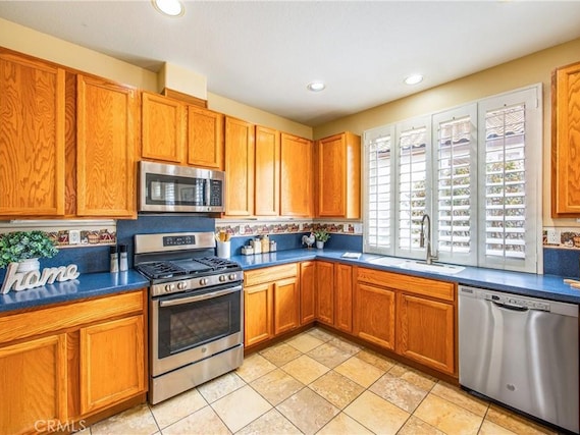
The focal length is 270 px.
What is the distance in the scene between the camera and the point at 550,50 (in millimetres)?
2211

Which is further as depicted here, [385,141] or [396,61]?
[385,141]

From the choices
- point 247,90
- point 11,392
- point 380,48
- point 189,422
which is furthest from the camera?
point 247,90

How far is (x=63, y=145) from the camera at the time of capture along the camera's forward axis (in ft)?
5.74

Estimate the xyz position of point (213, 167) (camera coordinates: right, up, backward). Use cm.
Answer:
(-73, 48, -255)

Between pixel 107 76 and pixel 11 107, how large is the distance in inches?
31.2

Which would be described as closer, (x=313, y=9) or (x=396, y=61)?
(x=313, y=9)

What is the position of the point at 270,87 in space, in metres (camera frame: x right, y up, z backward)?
(-0.21, 1.34, -2.78)

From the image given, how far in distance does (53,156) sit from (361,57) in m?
2.40

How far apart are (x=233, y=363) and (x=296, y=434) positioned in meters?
0.81

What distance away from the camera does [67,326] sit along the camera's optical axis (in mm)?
1557

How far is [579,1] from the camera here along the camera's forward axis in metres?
1.74

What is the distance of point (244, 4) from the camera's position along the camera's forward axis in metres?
1.66

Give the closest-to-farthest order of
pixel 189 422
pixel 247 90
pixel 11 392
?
pixel 11 392
pixel 189 422
pixel 247 90

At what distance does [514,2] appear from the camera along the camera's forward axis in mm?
1715

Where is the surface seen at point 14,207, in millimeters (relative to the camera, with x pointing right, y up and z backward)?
(-1694, 64, -1580)

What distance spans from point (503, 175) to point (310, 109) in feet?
6.87

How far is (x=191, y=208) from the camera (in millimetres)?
2366

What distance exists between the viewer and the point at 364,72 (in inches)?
99.1

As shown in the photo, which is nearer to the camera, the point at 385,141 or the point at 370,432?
the point at 370,432

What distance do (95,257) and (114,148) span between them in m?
0.88

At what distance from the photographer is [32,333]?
145cm

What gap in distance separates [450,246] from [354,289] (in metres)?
1.00
